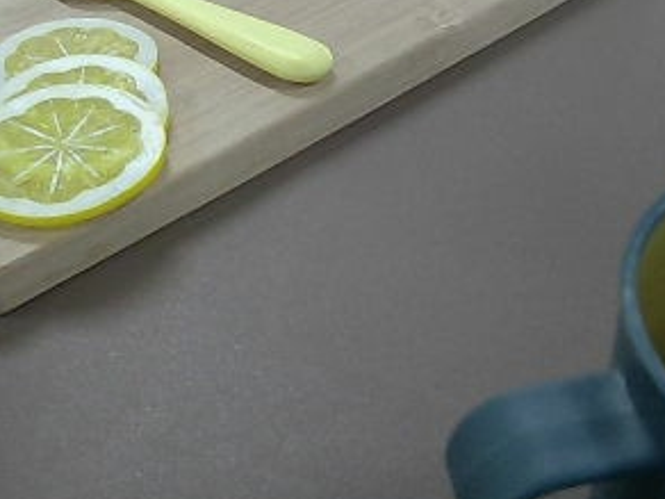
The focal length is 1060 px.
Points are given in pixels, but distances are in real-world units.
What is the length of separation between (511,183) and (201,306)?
0.344 ft

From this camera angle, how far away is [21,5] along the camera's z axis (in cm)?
38.5

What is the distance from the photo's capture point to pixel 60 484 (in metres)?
0.25

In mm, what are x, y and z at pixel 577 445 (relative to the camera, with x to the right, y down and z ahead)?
(34, 27, 151)

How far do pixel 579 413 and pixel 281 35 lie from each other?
0.22 metres

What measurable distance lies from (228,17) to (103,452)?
16.6 cm

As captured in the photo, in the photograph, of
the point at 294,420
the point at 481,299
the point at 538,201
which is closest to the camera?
the point at 294,420

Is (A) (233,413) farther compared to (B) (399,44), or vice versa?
(B) (399,44)

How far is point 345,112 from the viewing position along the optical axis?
0.35 meters

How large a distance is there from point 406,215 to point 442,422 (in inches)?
3.06

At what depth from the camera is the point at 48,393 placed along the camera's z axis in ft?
0.89

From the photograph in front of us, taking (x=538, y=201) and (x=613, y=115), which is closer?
(x=538, y=201)

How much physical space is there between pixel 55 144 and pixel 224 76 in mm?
65

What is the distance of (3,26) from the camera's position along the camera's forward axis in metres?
0.37

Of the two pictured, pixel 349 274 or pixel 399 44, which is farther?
pixel 399 44

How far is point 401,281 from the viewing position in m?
0.30

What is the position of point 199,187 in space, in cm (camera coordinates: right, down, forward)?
(-4.0, -1.8, 31.6)

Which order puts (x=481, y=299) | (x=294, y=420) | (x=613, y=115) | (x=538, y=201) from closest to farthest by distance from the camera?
(x=294, y=420)
(x=481, y=299)
(x=538, y=201)
(x=613, y=115)

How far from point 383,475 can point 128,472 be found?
60 mm

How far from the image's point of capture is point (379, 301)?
0.29m

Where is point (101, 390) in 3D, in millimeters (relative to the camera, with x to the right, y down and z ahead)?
(-58, 36, 271)

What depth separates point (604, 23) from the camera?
0.40 metres

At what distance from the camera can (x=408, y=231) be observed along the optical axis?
313mm
